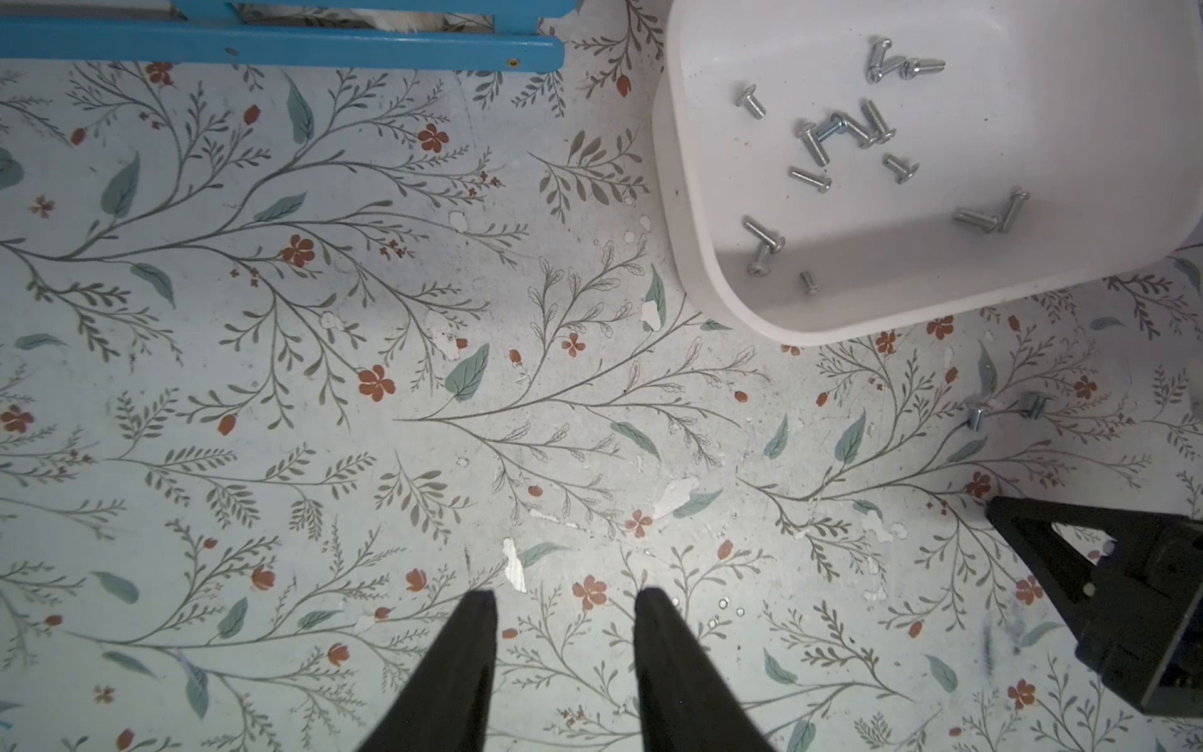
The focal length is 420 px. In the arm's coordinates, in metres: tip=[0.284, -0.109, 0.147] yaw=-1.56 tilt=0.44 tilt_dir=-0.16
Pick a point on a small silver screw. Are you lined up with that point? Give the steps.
Small silver screw: at (745, 100)
Where the gripper would land: (556, 460)
Gap right in the image ≈ 0.106 m
Gap up in the image ≈ 0.185 m
Image right, in the arm's axes = (cos(yaw), sin(yaw)) = (cos(-1.56), sin(-1.56)) = (0.011, -1.000)
Image up, in the arm's axes = (-sin(yaw), cos(yaw)) = (1.000, 0.011)
Move = gap right · image right + gap up · image up = 0.106 · (0.011, -1.000) + 0.185 · (1.000, 0.011) = (0.186, -0.104) m
New position = tip + move = (0.284, -0.109) + (0.186, -0.104) = (0.470, -0.213) m
Length of the move = √(0.186² + (-0.104)²) = 0.213 m
Lined up (within 0.02 m)? 0.213 ≥ 0.02, so no
